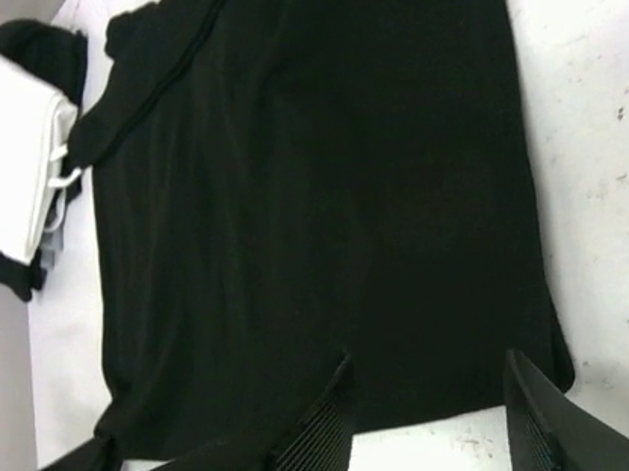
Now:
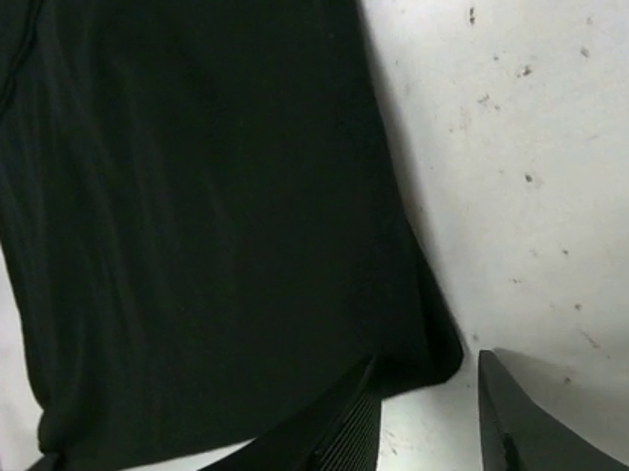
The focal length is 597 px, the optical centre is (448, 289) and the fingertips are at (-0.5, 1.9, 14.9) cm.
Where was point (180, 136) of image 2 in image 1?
[328, 169]
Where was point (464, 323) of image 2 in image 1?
[577, 351]
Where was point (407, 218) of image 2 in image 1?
[538, 261]
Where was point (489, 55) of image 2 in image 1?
out of view
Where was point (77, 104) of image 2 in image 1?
[224, 129]
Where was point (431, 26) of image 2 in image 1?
[583, 116]
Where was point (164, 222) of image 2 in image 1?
[293, 239]
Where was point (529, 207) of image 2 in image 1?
out of view
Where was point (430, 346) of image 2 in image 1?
[555, 368]
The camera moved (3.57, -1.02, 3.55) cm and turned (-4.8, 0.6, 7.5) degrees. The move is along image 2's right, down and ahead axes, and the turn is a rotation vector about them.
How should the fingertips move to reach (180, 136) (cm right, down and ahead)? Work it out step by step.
Same point in image 1: (328, 169)
Lens distortion: small
Corrected for the turn = (328, 169) rotated by (4.8, -0.6, -7.5) degrees = (301, 133)
Shift in x = 301 − 180 = 121 px
Pixels from centre = 301 − 448 = -147 px
Depth = (focal length × move right − pixels from centre × move ahead) / shift = (597 × 3.57 − (-147) × 3.55) / 121 = (2131.29 − (-521.85)) / 121 = 2653.14 / 121 = 21.9 cm
Right of the camera = (x − centre x) × depth / focal length = (180 − 448) × 21.9 / 597 = -9.8 cm
Down from the camera = (y − centre y) × depth / focal length = (136 − 289) × 21.9 / 597 = -5.6 cm
From the fingertips = (right, down, depth) − fingertips = (-9.8, -5.6, 21.9) − (-0.5, 1.9, 14.9) = (-9.3, -7.5, 7.0) cm
Is that point where the fingertips would close? no
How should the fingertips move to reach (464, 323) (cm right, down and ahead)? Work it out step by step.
Same point in image 1: (577, 351)
Lens distortion: small
Corrected for the turn = (577, 351) rotated by (4.8, -0.6, -7.5) degrees = (574, 284)
Shift in x = 574 − 464 = 110 px
Pixels from centre = 574 − 448 = 126 px
Depth = (focal length × move right − pixels from centre × move ahead) / shift = (597 × 3.57 − 126 × 3.55) / 110 = (2131.29 − 447.3) / 110 = 1683.99 / 110 = 15.3 cm
Right of the camera = (x − centre x) × depth / focal length = (464 − 448) × 15.3 / 597 = 0.4 cm
Down from the camera = (y − centre y) × depth / focal length = (323 − 289) × 15.3 / 597 = 0.9 cm
From the fingertips = (right, down, depth) − fingertips = (0.4, 0.9, 15.3) − (-0.5, 1.9, 14.9) = (0.9, -1.0, 0.4) cm
Is that point where the fingertips would close? maybe
